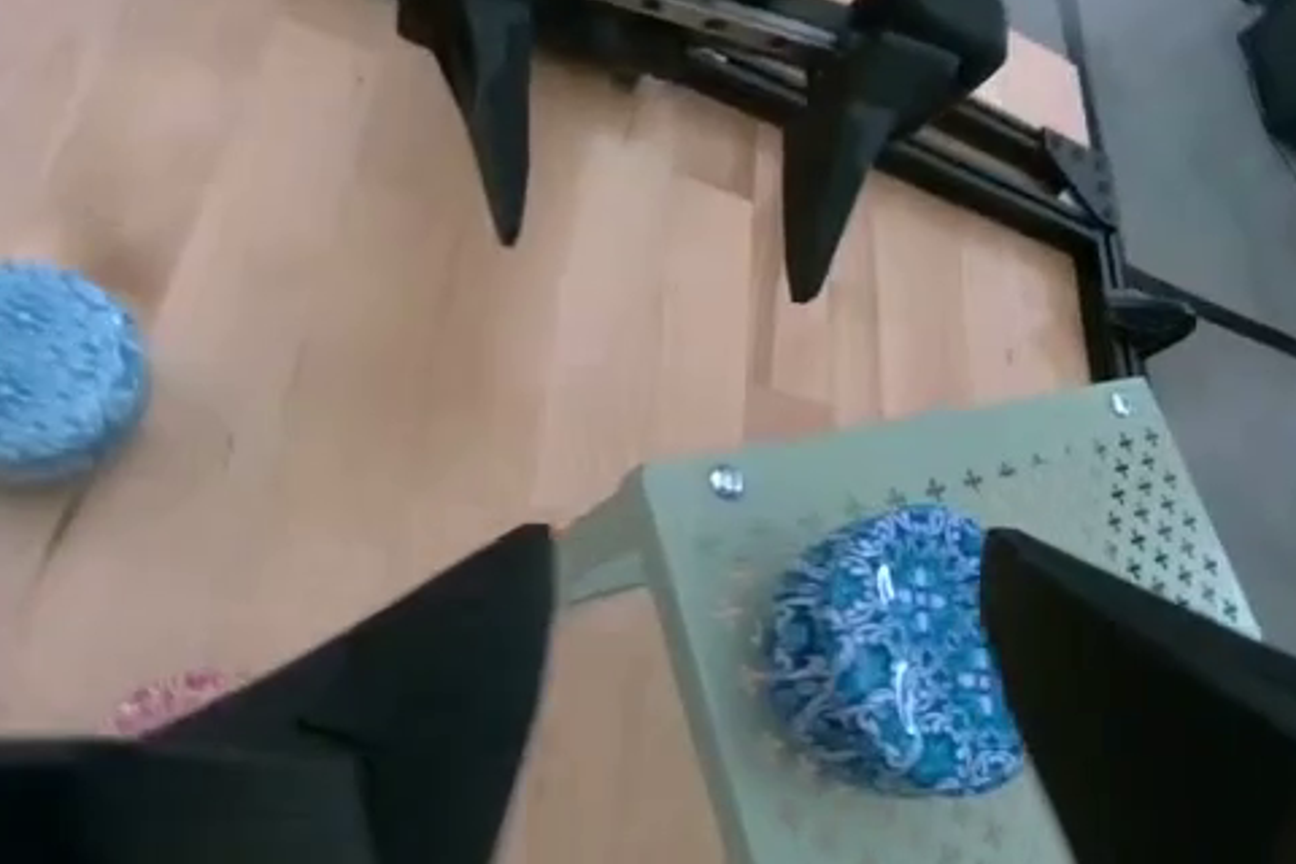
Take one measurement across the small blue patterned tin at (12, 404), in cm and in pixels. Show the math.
Real size ~ 6.5 cm
Opposite edges: (12, 263), (12, 484)
Apparent size = 484 - 263 = 221 px
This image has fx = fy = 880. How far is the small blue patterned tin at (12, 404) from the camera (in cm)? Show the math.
Depth = focal length * real size / apparent size = 880 * 6.5 / 221 = 25.9 cm
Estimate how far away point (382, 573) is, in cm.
31.0
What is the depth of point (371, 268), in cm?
35.0
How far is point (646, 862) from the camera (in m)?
0.315
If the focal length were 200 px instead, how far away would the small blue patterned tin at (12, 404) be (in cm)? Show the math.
Depth = focal length * real size / apparent size = 200 * 6.5 / 221 = 5.9 cm
